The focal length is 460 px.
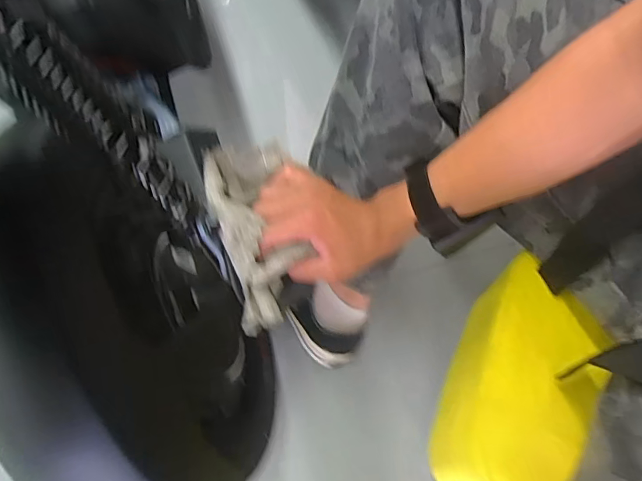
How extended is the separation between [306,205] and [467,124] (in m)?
0.165

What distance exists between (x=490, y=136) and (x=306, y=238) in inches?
6.47

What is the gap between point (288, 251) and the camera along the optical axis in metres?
0.390

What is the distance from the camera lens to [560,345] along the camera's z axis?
1.402 feet

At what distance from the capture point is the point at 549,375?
411mm

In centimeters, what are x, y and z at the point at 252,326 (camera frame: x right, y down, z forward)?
(-5.9, 7.4, 39.6)

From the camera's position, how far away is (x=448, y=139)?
1.445ft

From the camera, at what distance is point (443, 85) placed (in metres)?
0.420

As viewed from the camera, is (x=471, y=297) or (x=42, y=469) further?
(x=471, y=297)

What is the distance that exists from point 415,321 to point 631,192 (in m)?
0.379

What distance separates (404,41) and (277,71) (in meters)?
1.401

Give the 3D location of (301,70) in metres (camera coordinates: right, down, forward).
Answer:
(-0.074, -0.649, 1.758)

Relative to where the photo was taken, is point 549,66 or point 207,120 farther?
point 207,120

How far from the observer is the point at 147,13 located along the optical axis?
0.504m

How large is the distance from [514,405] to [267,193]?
0.287 metres

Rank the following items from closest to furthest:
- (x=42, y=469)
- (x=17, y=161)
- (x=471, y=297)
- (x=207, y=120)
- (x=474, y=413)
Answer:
(x=42, y=469), (x=17, y=161), (x=474, y=413), (x=471, y=297), (x=207, y=120)

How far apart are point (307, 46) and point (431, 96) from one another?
1401mm

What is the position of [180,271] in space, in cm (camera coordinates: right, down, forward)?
(-14.3, 3.2, 47.1)

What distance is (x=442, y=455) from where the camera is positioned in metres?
0.455

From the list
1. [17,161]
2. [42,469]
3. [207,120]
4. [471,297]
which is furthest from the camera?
[207,120]

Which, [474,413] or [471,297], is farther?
[471,297]

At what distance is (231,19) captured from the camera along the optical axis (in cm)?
151.7

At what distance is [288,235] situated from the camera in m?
0.394
